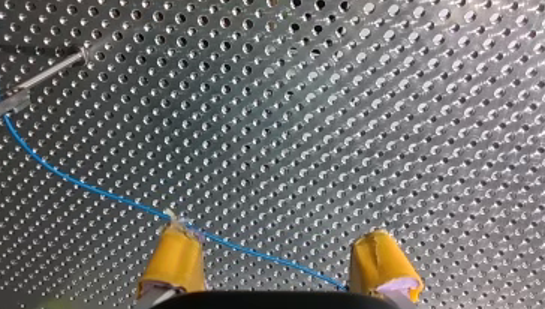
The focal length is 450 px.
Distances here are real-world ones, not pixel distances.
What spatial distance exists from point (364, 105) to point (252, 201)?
0.500ft

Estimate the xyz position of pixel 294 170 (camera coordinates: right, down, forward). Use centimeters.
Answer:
(2.1, 1.6, 44.5)

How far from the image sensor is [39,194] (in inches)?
19.90

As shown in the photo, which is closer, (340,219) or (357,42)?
(357,42)

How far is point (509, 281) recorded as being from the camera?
464mm

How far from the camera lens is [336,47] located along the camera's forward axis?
0.39 m

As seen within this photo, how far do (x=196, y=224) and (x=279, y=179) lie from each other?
11.2 cm

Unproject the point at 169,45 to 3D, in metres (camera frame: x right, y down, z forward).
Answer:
(-0.092, -0.097, 0.408)

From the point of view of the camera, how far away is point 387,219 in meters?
0.45

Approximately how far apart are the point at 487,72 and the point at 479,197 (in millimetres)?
120

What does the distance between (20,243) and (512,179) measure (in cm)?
54.9

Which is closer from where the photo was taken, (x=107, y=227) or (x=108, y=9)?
(x=108, y=9)

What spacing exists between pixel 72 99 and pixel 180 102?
0.361ft

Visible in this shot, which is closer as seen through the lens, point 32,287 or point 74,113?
point 74,113

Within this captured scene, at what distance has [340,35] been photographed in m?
0.38

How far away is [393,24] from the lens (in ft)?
1.22

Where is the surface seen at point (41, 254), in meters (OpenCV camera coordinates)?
(-0.282, 0.122, 0.547)

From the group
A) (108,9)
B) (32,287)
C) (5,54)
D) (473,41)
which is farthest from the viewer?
(32,287)

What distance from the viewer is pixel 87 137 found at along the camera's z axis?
0.46m

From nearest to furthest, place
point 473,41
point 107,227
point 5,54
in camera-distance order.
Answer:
point 473,41 < point 5,54 < point 107,227

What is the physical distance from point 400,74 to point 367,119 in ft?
0.16

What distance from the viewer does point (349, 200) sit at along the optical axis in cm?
45.1

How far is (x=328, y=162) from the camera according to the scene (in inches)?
17.16
